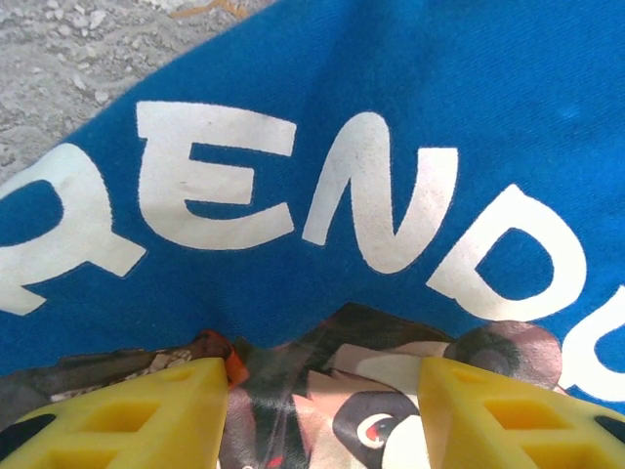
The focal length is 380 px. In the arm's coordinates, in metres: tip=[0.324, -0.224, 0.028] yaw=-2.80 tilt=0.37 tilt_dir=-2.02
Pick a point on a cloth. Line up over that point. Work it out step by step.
Cloth: pixel (408, 158)
Where the gripper would land: (322, 379)
Error right in the image ≈ 0.017 m
Error up in the image ≈ 0.052 m
Image right, in the arm's axes = (cos(yaw), sin(yaw)) = (cos(-2.80), sin(-2.80)) = (-0.942, -0.335)
Image up, in the arm's axes = (-sin(yaw), cos(yaw)) = (0.335, -0.942)
Move = error right × image right + error up × image up = 0.017 × (-0.942, -0.335) + 0.052 × (0.335, -0.942) = (0.001, -0.055) m
Target = tip + move = (0.324, -0.224) + (0.001, -0.055) = (0.325, -0.279) m
Length of the move = √(0.001² + (-0.055)²) = 0.055 m
Lined up to begin with (within 0.02 m)? 0.055 ≥ 0.02, so no
